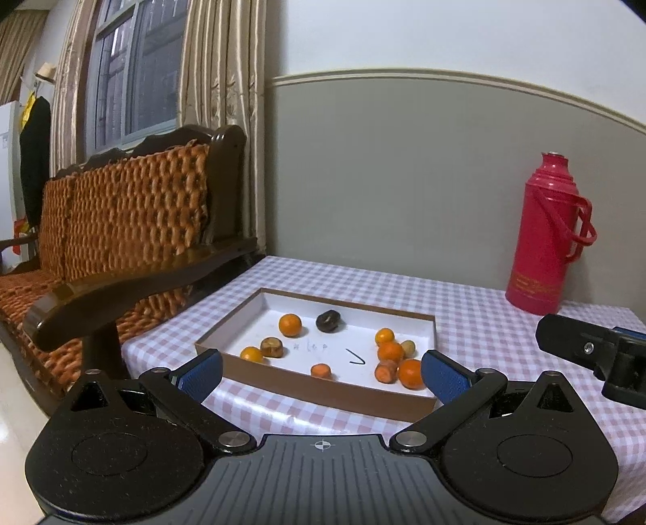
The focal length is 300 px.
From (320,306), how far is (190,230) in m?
0.448

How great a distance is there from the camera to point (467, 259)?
0.730 meters

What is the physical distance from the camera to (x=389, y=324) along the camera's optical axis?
50.6cm

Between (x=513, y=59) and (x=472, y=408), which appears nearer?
(x=472, y=408)

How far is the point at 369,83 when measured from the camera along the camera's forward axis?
673 mm

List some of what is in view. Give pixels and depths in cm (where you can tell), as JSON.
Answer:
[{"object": "brownish fruit", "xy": [271, 347], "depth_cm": 42.9}, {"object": "table", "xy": [504, 307], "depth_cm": 60.1}, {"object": "dark fruit", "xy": [329, 321], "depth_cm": 50.1}, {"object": "woven-backed wooden bench", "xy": [121, 226], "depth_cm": 87.1}, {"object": "shallow brown-rimmed tray", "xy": [323, 390], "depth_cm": 34.1}, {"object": "small orange", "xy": [251, 354]}]

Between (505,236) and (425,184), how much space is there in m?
0.250

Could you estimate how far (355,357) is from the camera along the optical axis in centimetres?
44.7

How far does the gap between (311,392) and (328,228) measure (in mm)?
575

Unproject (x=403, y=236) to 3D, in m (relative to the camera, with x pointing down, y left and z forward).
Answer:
(-0.110, -0.216, 0.776)

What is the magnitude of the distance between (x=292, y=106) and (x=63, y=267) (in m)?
1.291

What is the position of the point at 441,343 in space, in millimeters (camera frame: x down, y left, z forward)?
(113, -203, 480)

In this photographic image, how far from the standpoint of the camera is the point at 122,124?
114.0cm

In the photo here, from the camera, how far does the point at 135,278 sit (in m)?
0.468

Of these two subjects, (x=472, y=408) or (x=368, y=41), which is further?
(x=368, y=41)

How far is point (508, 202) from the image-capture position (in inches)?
25.25

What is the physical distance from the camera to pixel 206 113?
779mm

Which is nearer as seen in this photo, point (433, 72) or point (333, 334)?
point (333, 334)
